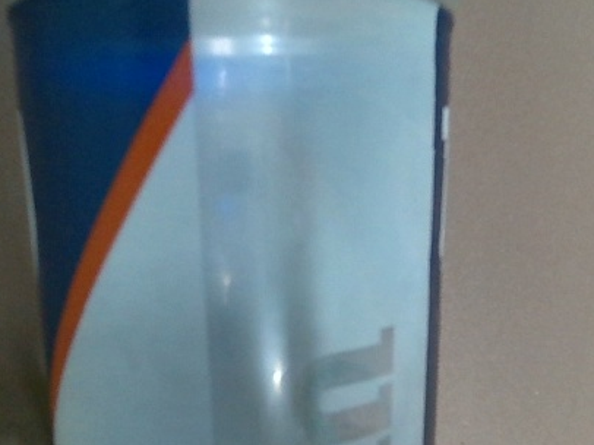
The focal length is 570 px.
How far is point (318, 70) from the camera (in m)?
0.089
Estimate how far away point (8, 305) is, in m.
0.139
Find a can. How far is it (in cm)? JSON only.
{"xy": [233, 92], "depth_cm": 8.4}
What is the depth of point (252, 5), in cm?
8.3
